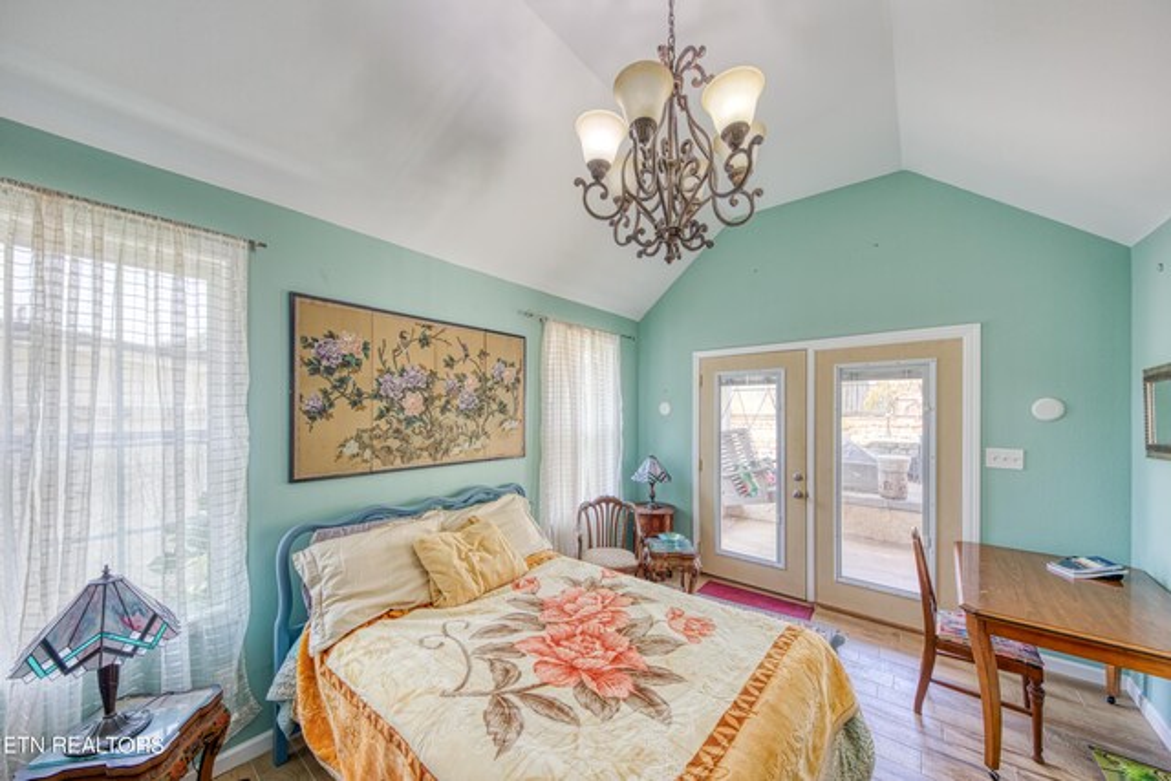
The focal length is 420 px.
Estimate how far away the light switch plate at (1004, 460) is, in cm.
265.4
